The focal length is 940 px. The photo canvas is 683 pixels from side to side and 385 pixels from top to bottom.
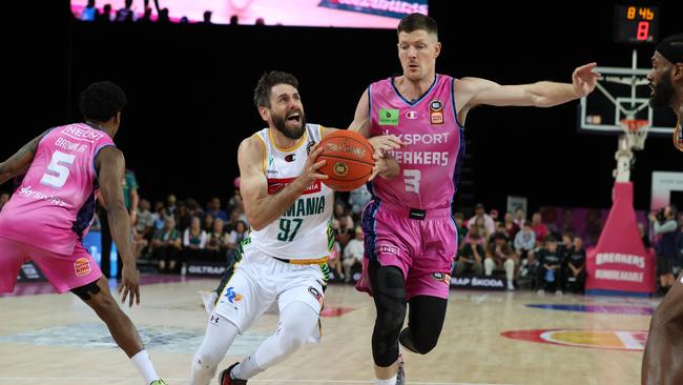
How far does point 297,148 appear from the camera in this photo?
5.54m

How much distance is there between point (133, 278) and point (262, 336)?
3930 mm

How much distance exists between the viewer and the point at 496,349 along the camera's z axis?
347 inches

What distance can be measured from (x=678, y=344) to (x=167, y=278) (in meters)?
15.1

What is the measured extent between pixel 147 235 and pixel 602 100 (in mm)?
9475

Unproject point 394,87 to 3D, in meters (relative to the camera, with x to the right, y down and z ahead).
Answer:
(0.33, -0.64, 5.77)

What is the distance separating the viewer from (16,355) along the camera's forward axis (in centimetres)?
768

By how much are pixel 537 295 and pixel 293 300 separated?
12.1 m

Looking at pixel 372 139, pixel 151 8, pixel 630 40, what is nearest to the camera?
pixel 372 139

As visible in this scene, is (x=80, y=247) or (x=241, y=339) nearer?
(x=80, y=247)

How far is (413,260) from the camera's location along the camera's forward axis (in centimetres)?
573

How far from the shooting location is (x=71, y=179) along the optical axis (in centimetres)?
554

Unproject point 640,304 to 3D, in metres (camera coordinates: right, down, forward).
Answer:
(4.82, 1.80, 15.11)

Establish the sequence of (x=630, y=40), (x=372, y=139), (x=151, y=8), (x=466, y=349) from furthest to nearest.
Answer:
1. (x=151, y=8)
2. (x=630, y=40)
3. (x=466, y=349)
4. (x=372, y=139)

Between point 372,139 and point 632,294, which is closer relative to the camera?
point 372,139

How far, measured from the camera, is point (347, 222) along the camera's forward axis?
59.9 feet

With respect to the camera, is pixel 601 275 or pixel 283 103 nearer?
pixel 283 103

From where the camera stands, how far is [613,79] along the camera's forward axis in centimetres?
1703

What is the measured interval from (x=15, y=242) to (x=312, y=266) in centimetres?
173

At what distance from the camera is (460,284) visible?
700 inches

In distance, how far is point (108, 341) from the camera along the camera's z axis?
8.51 meters

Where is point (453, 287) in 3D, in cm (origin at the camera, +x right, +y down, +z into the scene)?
(213, 181, 1783)

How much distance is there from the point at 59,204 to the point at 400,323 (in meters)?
2.12
